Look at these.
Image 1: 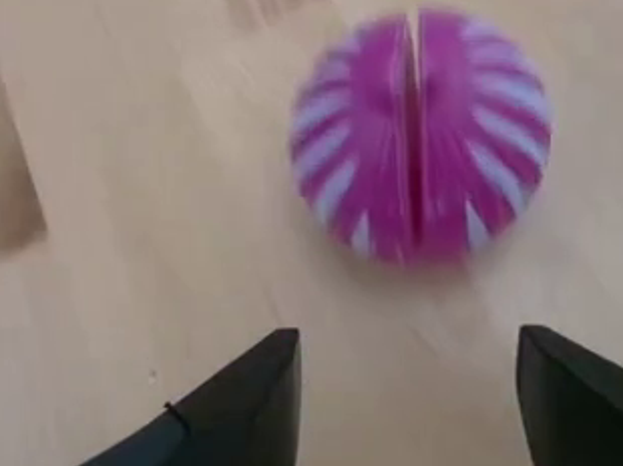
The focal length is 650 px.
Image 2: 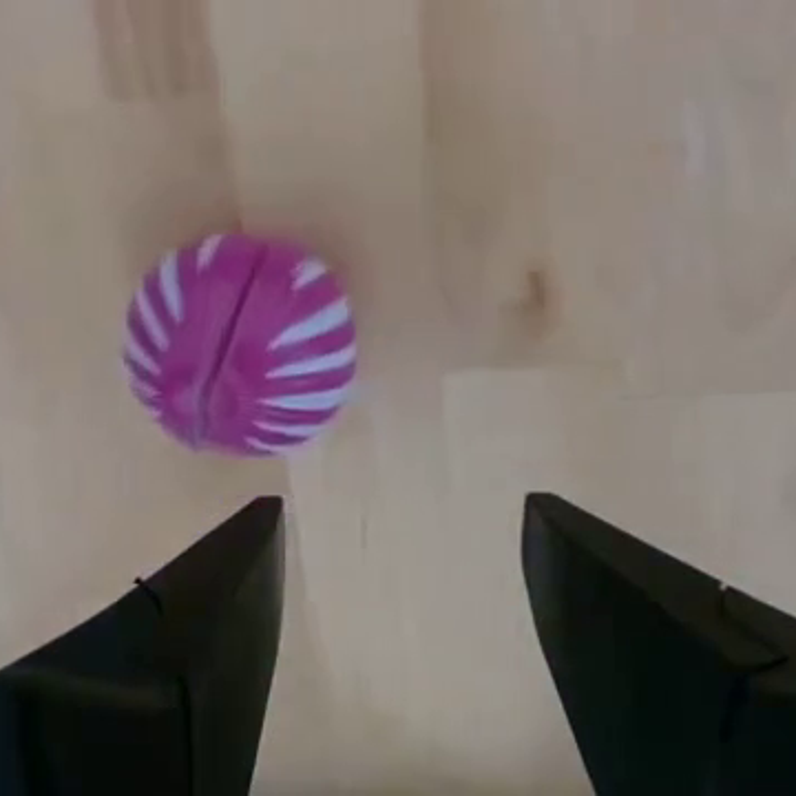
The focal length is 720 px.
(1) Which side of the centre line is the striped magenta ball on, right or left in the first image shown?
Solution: right
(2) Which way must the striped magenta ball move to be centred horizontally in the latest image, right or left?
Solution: right
